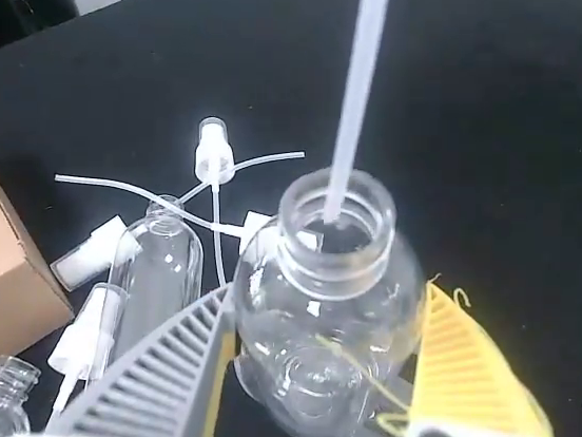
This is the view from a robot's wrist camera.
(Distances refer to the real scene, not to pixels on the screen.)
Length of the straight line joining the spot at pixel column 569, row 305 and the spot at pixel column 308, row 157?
around 0.173 m
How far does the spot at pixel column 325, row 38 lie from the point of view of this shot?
around 0.405 m
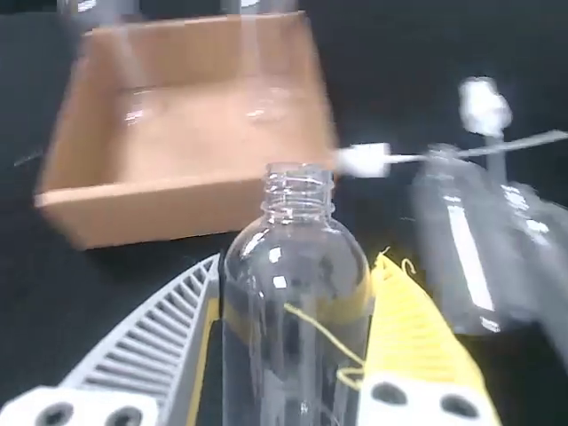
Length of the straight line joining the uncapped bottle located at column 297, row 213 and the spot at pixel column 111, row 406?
around 0.061 m
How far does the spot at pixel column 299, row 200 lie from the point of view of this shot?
around 0.108 m
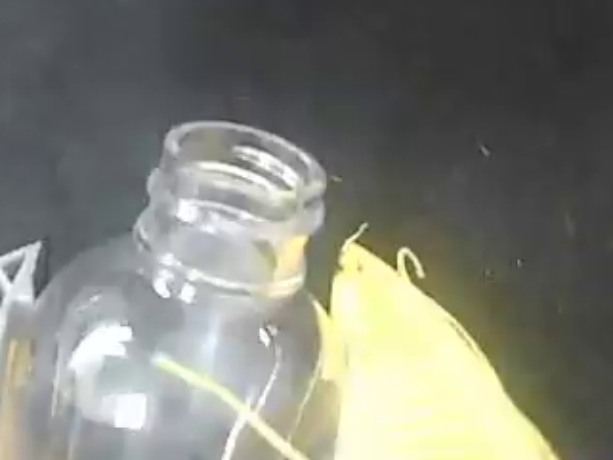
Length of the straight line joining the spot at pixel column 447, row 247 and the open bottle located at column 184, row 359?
around 0.072 m
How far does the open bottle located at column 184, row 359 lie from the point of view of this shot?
around 0.110 m
